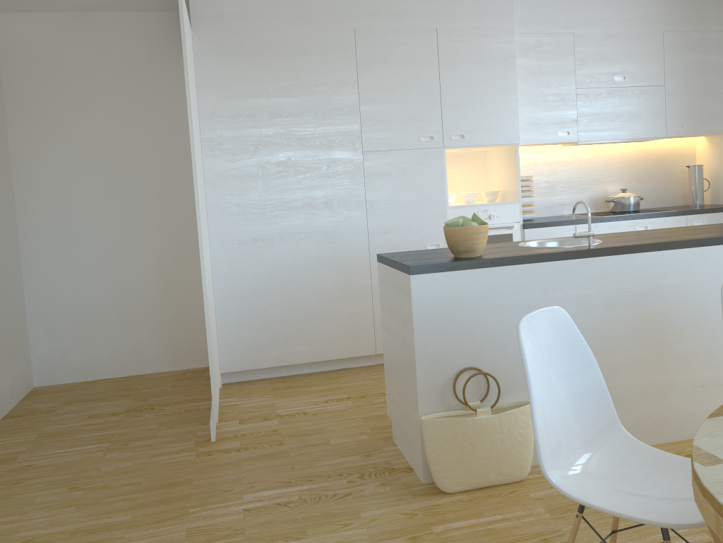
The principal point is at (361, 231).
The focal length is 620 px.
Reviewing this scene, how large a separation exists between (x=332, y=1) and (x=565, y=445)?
136 inches

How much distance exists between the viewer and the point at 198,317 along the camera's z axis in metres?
4.82

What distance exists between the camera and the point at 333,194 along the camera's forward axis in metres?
4.38

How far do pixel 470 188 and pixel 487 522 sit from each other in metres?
3.22

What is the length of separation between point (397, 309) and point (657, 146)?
3.80 meters

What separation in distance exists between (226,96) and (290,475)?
8.15 feet

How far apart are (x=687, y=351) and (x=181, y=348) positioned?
3.48 m

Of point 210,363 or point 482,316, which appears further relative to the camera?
point 210,363

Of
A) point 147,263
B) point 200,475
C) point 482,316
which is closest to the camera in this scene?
point 482,316

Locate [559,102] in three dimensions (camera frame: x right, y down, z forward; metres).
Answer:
(1.56, -1.02, 4.92)

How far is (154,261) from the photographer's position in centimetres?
473

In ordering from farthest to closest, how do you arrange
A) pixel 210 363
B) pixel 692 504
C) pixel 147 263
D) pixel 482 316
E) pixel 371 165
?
pixel 147 263, pixel 371 165, pixel 210 363, pixel 482 316, pixel 692 504

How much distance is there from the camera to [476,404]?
271cm

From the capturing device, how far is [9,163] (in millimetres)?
4465

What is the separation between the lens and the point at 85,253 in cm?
463

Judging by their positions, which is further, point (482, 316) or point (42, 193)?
point (42, 193)

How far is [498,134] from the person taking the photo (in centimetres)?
461

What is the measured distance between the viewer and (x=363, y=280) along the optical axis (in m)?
4.46

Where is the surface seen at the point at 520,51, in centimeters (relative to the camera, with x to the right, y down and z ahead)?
(122, -139, 483)

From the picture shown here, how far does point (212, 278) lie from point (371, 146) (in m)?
1.43

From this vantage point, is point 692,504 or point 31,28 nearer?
point 692,504

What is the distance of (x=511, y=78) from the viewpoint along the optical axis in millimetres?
4611

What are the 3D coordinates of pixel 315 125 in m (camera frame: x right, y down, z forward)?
(-0.32, -0.74, 4.32)
